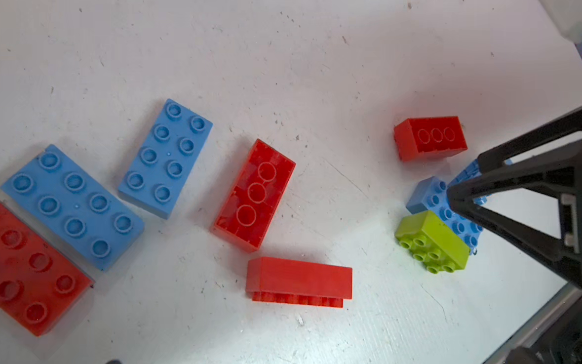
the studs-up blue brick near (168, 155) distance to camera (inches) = 8.0
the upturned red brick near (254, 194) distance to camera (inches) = 8.6
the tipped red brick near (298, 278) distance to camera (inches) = 7.9
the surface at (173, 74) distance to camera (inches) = 9.4
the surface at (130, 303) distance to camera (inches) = 7.5
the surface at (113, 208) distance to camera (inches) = 7.2
